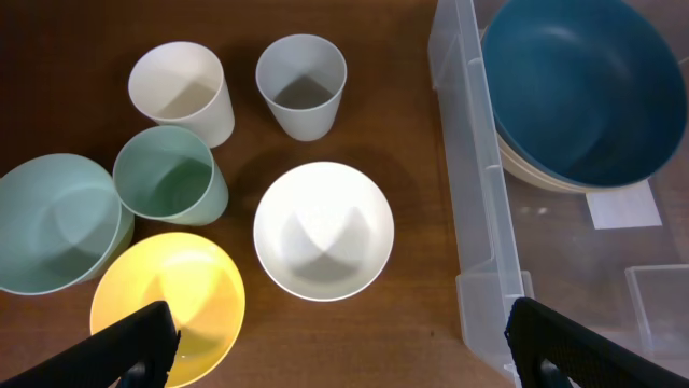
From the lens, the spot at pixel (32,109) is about 369 millimeters away.
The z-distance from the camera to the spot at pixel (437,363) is 315 millimeters.
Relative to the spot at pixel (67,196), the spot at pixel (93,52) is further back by 54 millimeters.
